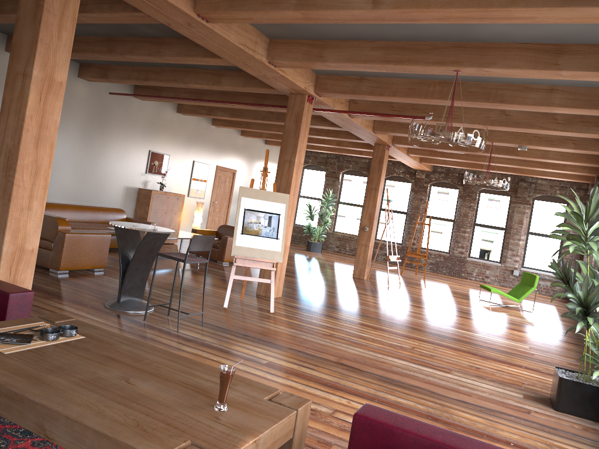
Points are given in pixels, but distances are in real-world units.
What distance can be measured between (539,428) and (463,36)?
364cm

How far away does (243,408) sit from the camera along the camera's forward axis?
2247mm

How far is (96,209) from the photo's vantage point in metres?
10.3

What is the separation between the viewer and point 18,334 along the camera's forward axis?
2662 millimetres

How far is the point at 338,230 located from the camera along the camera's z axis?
1734 cm

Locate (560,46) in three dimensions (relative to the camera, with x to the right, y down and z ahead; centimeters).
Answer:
(249, -148, 496)

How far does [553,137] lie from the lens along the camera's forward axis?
29.3 ft

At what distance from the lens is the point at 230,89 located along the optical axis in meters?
8.52

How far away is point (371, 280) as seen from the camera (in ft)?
38.4

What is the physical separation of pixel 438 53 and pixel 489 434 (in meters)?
3.65

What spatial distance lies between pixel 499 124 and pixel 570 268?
357 centimetres

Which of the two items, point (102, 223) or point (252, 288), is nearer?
point (252, 288)

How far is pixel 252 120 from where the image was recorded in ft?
37.9

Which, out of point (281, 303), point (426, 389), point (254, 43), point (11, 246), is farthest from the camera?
point (281, 303)

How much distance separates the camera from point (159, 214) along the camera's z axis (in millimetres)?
11822

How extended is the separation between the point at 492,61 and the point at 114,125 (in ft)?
26.3

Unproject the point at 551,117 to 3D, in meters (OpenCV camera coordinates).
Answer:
(3.71, -1.22, 7.61)

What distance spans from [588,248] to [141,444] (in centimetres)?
432

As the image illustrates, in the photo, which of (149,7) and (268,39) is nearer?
(149,7)

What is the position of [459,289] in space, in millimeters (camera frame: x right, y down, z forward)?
(3973, 2214, 12868)

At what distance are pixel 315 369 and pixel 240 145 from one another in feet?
36.3

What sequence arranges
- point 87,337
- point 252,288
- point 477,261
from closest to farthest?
point 87,337
point 252,288
point 477,261
